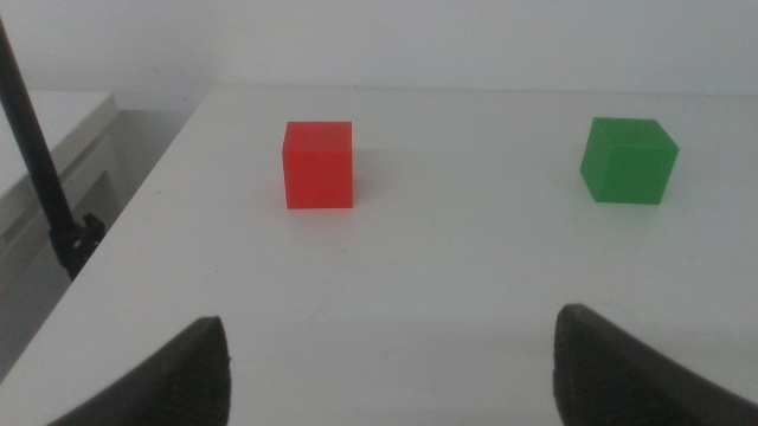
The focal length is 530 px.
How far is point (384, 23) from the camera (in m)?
0.578
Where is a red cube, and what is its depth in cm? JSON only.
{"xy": [316, 149], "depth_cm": 38.5}
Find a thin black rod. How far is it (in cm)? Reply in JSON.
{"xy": [17, 102], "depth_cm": 38.6}
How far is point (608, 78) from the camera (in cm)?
62.0
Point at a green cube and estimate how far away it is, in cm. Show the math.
Pixel: (630, 152)
Endpoints: (583, 158), (673, 163)
Apparent size = √((673 − 583)² + (163 − 158)²) = 90 px
True size ≈ 6.7 cm
Depth = focal length × true size / apparent size = 530 × 6.7 / 90 = 39.5 cm
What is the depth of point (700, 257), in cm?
37.6
